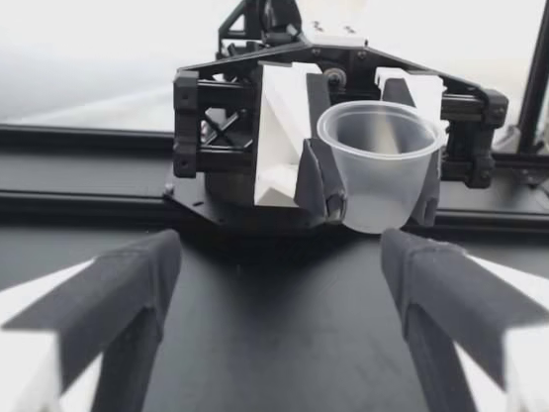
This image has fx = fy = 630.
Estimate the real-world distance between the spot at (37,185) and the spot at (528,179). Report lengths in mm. It comes to 542 millimetres.
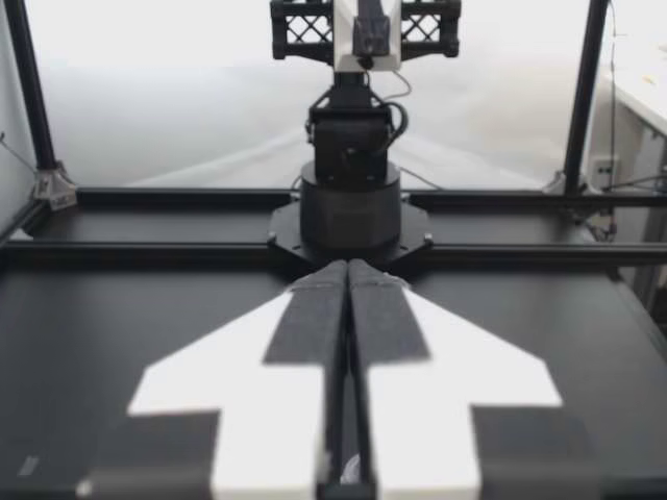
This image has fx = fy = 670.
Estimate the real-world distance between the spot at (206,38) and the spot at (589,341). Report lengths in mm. It comes to 646 millimetres.
